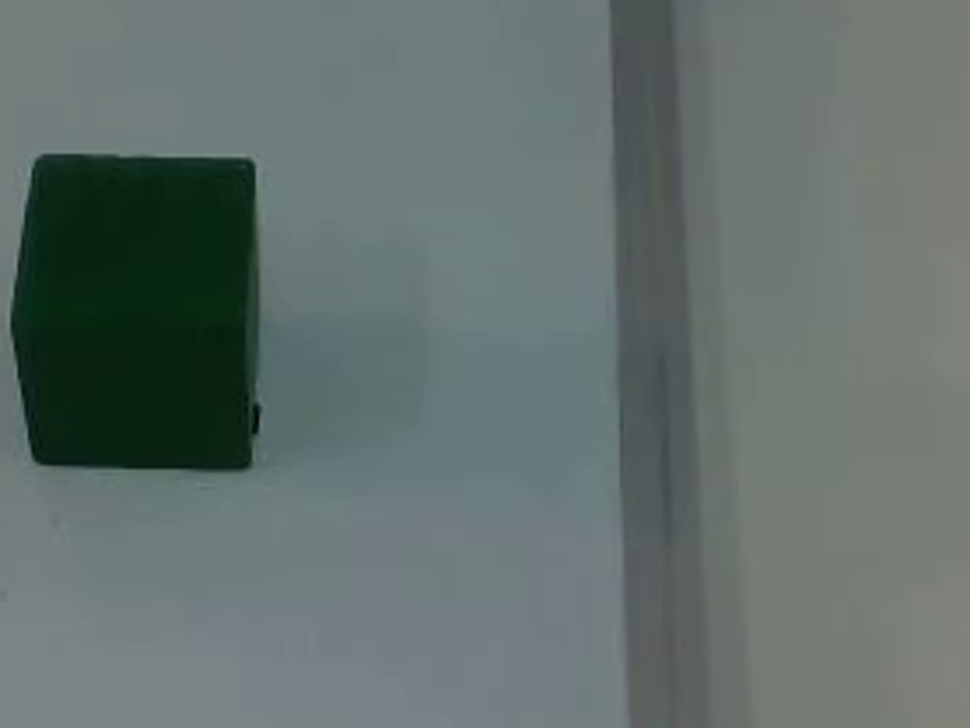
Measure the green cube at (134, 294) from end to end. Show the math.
Actual size ~ 6.7 cm
Edge pixels: (134, 159), (134, 467)
Size in the image = 467 - 159 = 308 px
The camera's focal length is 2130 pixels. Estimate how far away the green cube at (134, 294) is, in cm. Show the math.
Distance from the camera = focal length * actual size / size in the image = 2130 * 6.7 / 308 = 46.3 cm
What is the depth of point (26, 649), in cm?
44.1
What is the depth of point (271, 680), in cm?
43.4
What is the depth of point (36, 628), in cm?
44.4
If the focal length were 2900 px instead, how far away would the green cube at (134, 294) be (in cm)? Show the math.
Distance from the camera = focal length * actual size / size in the image = 2900 * 6.7 / 308 = 63.1 cm
